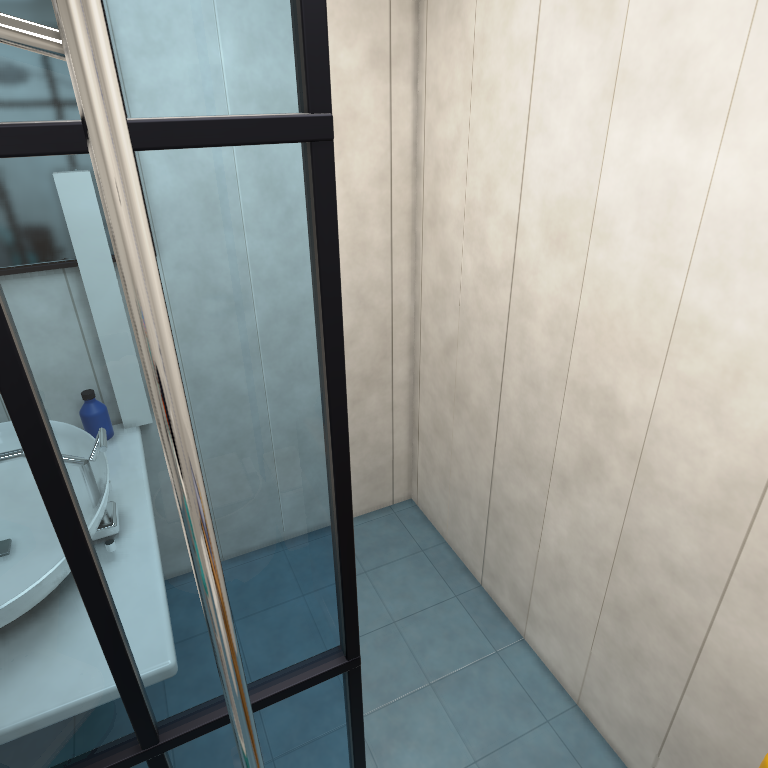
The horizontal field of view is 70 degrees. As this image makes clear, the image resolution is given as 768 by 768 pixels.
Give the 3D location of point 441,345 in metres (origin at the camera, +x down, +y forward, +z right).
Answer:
(-0.162, 2.304, 0.242)

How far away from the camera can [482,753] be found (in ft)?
6.001

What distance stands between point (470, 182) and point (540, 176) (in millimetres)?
357

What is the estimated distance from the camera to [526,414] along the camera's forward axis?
186.8 centimetres

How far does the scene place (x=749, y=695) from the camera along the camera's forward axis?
1307 mm

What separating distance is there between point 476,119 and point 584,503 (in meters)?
1.269

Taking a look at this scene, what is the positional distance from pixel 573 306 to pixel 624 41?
0.639 meters

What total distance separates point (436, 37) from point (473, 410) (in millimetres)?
1337

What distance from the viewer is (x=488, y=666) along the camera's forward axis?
2104 mm

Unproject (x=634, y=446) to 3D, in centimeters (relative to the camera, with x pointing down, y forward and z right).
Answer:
(16.7, 146.3, 67.0)

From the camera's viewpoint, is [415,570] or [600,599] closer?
[600,599]

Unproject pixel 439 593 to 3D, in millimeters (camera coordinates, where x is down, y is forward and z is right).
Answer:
(922, 2410, 244)

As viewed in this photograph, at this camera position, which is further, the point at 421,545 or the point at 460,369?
the point at 421,545

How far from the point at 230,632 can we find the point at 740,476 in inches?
44.82

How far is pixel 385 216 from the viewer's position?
220.7cm

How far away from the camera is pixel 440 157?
200.5 cm

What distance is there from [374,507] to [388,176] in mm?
1638

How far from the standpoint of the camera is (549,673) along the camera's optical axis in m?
2.075

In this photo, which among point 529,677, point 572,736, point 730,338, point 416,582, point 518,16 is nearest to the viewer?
point 730,338

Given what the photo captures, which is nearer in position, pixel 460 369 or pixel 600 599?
pixel 600 599

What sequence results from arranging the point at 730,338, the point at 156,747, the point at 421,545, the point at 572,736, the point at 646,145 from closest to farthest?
1. the point at 156,747
2. the point at 730,338
3. the point at 646,145
4. the point at 572,736
5. the point at 421,545

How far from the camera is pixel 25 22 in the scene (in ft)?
1.063

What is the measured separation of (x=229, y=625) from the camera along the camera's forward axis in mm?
573
